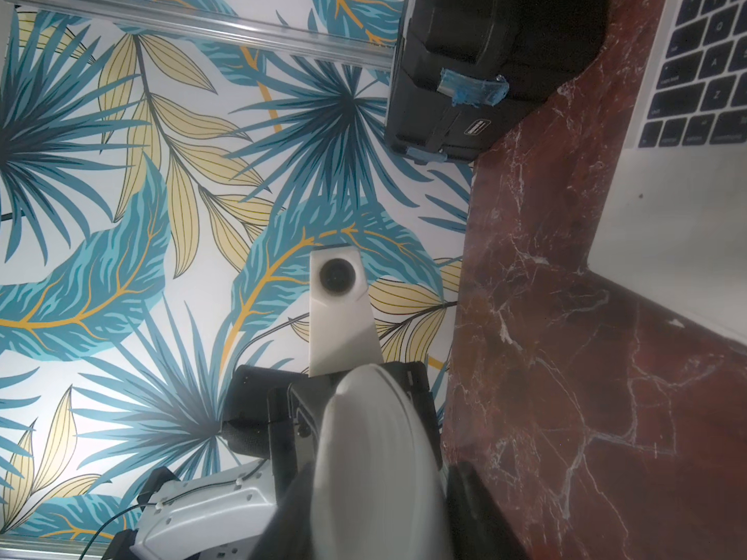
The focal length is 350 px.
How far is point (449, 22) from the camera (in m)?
0.32
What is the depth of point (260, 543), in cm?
6.6
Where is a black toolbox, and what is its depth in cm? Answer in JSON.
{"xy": [492, 31], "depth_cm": 31.0}
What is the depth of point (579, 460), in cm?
30.0
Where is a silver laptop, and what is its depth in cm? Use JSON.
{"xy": [743, 231], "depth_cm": 18.6}
